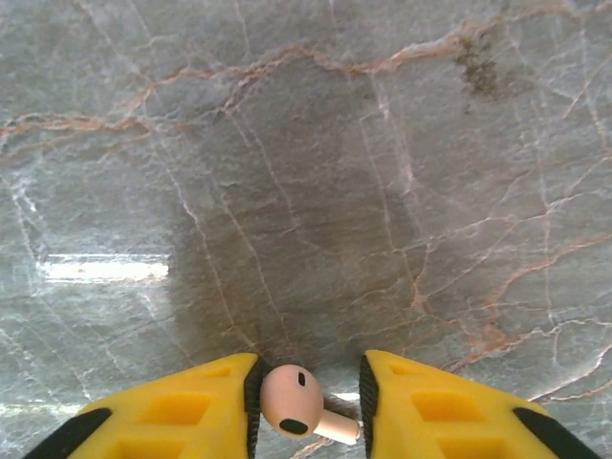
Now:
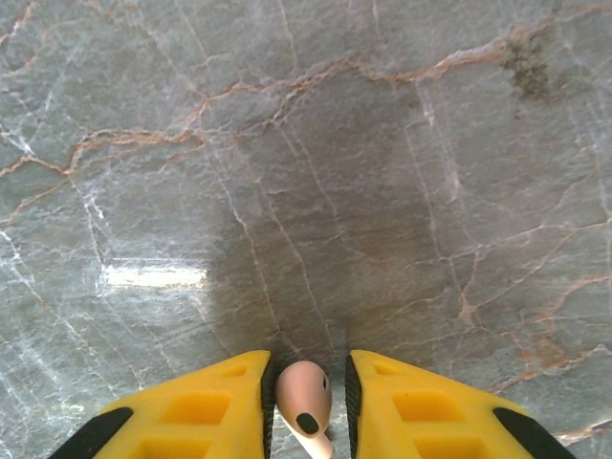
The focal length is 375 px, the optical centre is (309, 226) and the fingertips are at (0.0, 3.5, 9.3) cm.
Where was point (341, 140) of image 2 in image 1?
[296, 131]
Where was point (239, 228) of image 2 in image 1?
[190, 221]
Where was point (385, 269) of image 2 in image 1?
[340, 261]
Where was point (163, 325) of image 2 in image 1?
[109, 324]
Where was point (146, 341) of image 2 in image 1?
[90, 342]
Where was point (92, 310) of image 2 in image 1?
[26, 311]
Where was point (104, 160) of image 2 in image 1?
[35, 147]
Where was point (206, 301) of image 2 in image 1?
[155, 298]
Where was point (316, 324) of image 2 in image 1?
[271, 318]
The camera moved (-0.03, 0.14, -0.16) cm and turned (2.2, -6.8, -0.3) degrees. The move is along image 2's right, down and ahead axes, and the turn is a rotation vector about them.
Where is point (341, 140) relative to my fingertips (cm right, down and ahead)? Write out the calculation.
In image 1: (296, 131)
Lens distortion: small
Without the rotation = (296, 131) rotated by (-2.2, 6.8, 0.3) degrees = (341, 146)
Parallax in y = 146 - 140 = 6 px, too small to triangulate
Estimated depth ~ 7.4 cm
Right of the camera = (x - centre x) * depth / focal length = (341 - 309) * 7.4 / 375 = 0.6 cm
Down from the camera = (y - centre y) * depth / focal length = (140 - 226) * 7.4 / 375 = -1.7 cm
Offset = (right, down, depth) - fingertips = (0.6, -1.7, 7.4) - (0.0, 3.5, 9.3) = (0.6, -5.2, -1.9) cm
Between the fingers? no
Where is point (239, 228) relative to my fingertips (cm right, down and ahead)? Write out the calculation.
In image 1: (190, 221)
Lens distortion: small
Without the rotation = (190, 221) rotated by (-2.2, 6.8, 0.3) degrees = (237, 235)
Parallax in y = 235 - 228 = 7 px, too small to triangulate
Estimated depth ~ 8.1 cm
Right of the camera = (x - centre x) * depth / focal length = (239 - 309) * 8.1 / 375 = -1.5 cm
Down from the camera = (y - centre y) * depth / focal length = (228 - 226) * 8.1 / 375 = 0.0 cm
Offset = (right, down, depth) - fingertips = (-1.5, 0.0, 8.1) - (0.0, 3.5, 9.3) = (-1.5, -3.5, -1.2) cm
Between the fingers? no
